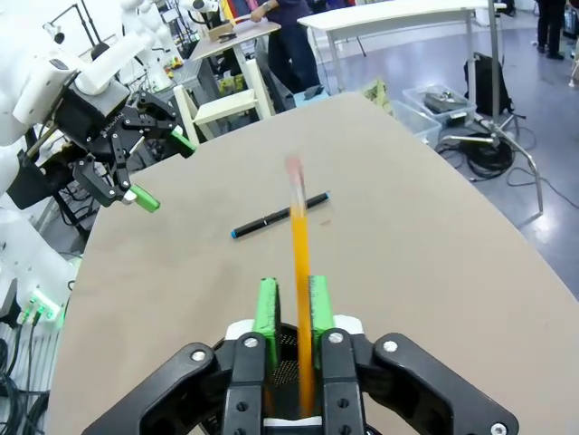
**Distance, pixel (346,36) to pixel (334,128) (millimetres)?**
They're about 1095 mm apart.

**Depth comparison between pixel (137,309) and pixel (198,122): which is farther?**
Pixel (198,122) is further away.

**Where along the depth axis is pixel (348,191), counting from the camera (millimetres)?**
About 414 mm.

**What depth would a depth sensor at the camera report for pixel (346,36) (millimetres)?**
Somewhere near 1353 mm.

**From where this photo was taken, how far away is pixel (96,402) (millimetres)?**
274 mm or so.

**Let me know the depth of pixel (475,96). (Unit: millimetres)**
Around 1694 mm.

